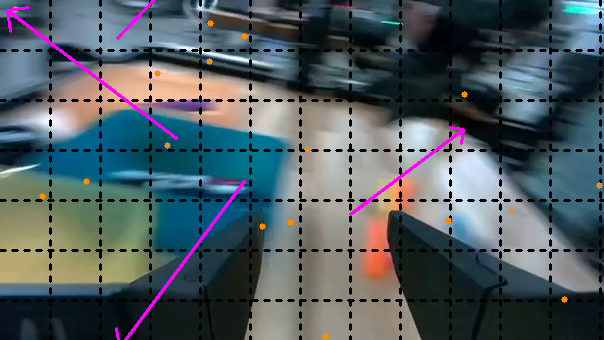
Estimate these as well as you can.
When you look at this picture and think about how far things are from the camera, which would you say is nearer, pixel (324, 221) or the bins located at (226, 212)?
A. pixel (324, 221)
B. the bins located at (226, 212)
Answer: B
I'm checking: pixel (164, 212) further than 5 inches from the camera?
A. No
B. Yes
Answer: B
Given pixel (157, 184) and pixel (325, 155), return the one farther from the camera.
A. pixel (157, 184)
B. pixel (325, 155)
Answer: B
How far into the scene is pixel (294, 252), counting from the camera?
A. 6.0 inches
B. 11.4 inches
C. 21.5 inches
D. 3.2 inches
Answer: B
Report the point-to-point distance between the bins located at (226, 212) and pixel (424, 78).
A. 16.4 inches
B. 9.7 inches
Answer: B
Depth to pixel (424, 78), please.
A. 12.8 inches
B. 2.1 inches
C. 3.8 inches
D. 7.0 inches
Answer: A
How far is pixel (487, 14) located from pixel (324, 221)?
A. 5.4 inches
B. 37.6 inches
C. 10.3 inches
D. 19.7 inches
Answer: C
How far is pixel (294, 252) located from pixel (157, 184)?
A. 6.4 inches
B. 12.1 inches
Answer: A
